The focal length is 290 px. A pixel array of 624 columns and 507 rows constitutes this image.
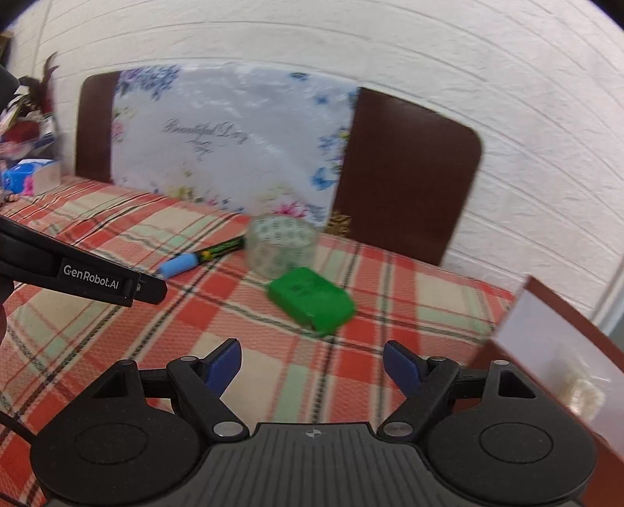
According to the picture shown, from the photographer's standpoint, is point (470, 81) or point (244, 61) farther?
point (244, 61)

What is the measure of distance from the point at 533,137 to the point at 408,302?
0.368m

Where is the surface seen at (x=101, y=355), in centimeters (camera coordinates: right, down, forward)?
(-17.6, 6.5, 18.2)

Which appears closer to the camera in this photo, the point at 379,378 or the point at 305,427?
the point at 305,427

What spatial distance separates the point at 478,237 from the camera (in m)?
0.451

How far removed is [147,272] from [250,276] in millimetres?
119

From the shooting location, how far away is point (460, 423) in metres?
0.055

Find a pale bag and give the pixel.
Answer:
(583, 390)

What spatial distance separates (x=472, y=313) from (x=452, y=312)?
3.7cm

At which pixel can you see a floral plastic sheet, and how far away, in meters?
[234,140], 0.421 meters

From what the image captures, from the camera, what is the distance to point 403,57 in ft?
1.102

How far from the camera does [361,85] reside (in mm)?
369

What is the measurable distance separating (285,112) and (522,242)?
471mm

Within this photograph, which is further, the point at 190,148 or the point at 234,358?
the point at 190,148

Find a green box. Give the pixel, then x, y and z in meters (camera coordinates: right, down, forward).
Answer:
(312, 298), at (-0.003, 0.023, 0.283)

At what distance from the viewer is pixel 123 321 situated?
0.719 ft

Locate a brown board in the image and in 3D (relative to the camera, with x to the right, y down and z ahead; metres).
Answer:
(406,176), at (0.137, -0.151, 0.408)

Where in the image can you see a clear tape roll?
(283,244)

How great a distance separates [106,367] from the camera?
176 millimetres

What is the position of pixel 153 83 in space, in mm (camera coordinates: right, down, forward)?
(-297, -351, 381)

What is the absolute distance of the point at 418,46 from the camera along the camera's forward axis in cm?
32.1

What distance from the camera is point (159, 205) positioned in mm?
418

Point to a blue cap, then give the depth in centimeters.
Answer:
[195,261], 30.7 centimeters
